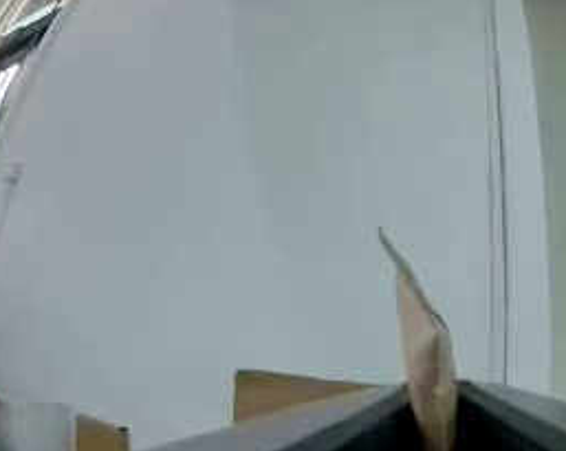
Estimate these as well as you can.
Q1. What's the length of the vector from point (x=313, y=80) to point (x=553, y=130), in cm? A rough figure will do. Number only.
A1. 75

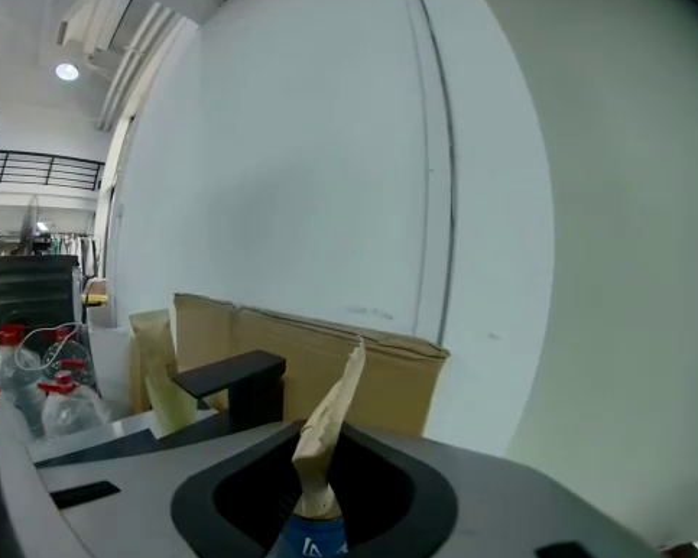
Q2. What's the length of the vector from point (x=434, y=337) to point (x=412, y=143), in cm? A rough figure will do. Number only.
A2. 21

